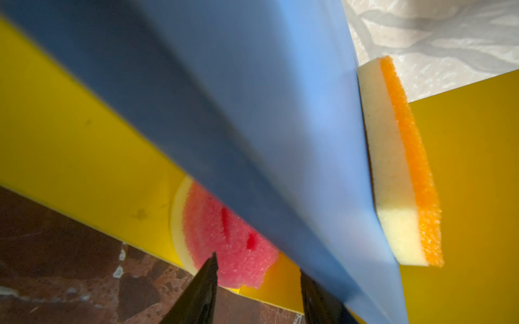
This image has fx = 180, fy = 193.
Going by the photo, to move the pink sponge at pixel 217,231 to where the orange-faced sponge at pixel 406,196 is, would you go right or left?
a: right
b: left
a: right
If a person carried the orange-faced sponge at pixel 406,196 to the pink sponge at pixel 217,231, would they be moving it farther from the camera or closer to the camera?
a: closer
b: farther
b: farther
Which vertical direction in the image leads the gripper away from the orange-faced sponge at pixel 406,196?
a: down
b: up
a: down
